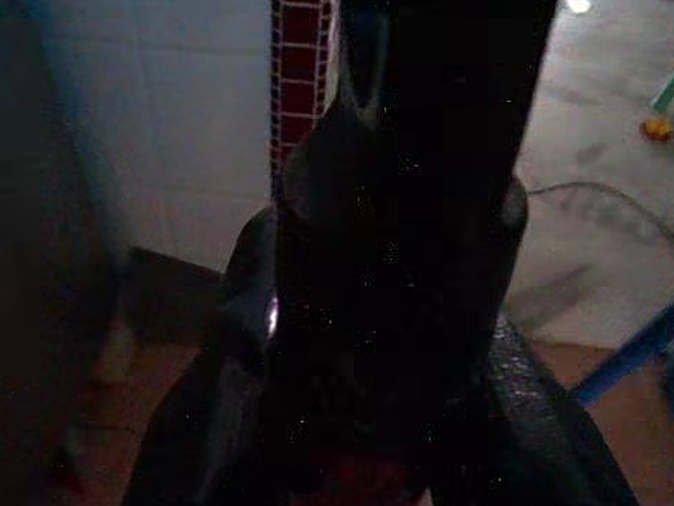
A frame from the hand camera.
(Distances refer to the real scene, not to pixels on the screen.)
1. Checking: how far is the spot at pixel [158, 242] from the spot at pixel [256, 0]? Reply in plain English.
Roughly 45.3 cm.
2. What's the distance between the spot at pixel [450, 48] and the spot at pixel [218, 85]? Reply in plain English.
I'd say 73.7 cm.
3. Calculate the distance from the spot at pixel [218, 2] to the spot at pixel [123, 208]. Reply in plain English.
About 38.7 cm.
